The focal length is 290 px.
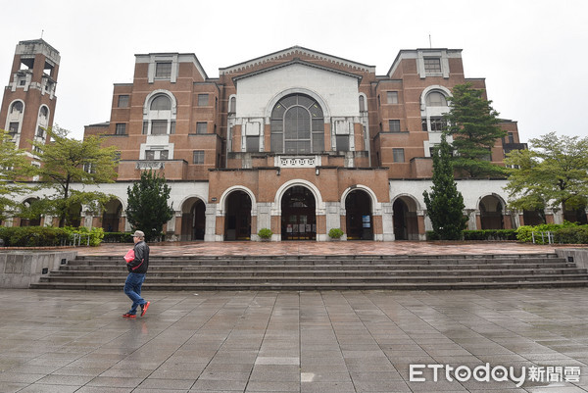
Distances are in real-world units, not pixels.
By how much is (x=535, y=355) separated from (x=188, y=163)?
3319cm

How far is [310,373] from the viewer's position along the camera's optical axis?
3.76 metres

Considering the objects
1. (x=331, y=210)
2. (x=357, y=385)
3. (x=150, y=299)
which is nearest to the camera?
(x=357, y=385)

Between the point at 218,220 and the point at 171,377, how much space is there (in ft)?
69.7

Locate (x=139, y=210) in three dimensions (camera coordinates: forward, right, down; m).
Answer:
(21.31, -11.42, 1.02)

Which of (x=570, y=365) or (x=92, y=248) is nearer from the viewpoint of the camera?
(x=570, y=365)

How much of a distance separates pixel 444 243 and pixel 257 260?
14051 mm

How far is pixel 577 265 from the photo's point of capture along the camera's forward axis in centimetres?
1092

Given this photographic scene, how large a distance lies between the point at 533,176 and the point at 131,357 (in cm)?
2364

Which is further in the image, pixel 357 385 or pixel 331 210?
pixel 331 210

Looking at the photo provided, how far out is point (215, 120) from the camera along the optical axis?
35.4m

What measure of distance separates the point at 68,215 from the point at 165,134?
17703mm

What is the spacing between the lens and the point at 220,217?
24.4 meters

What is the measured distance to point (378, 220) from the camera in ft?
78.6

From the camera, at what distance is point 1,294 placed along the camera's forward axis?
29.5ft

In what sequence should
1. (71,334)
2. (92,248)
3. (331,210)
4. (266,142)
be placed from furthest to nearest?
(266,142)
(331,210)
(92,248)
(71,334)

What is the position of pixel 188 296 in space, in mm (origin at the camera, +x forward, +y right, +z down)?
(8758, -3203, 3039)

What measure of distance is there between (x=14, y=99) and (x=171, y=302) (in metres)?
58.0

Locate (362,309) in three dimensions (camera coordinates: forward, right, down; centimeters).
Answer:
(722, 171, 283)

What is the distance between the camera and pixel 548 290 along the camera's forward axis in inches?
369

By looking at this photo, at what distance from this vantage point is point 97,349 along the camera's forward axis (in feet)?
15.1

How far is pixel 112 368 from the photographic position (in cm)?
391

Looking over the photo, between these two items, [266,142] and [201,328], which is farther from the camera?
[266,142]
